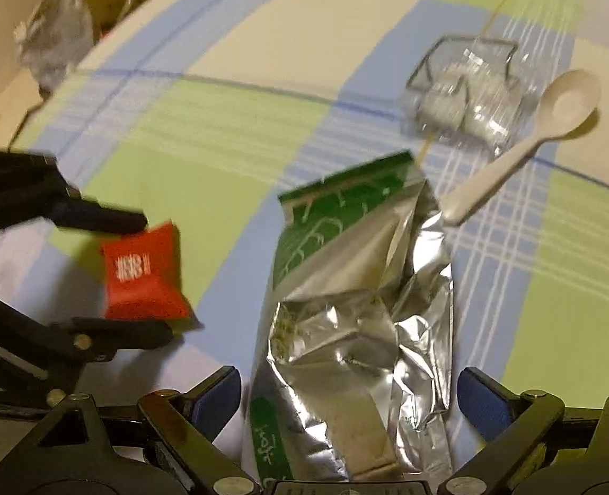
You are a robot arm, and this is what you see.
The z-distance from the camera to the point at [189, 306] is 7.4 in.
The point at [208, 456] sits 2.6 in from the camera.
Between the point at [404, 329] and the point at [326, 215], the more distant from the lens is the point at [326, 215].
From the look of it, the point at [384, 468] is 3.9 in from the camera.
